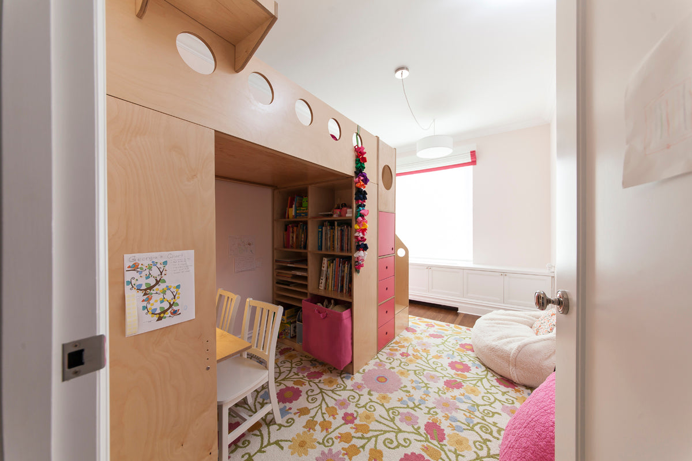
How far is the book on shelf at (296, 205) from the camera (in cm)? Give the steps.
Opposite edges: (285, 213), (308, 213)
Real size ≈ 26.9 cm
Apparent size = 308 − 285 = 23 px
Focal length ≈ 230 px
Depth = focal length × real size / apparent size = 230 × 26.9 / 23 = 269.0 cm
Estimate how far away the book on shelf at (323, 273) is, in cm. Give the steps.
Opposite edges: (325, 257), (321, 289)
Real size ≈ 34.3 cm
Apparent size = √((325 − 321)² + (289 − 257)²) = 32 px
Depth = focal length × real size / apparent size = 230 × 34.3 / 32 = 246.5 cm
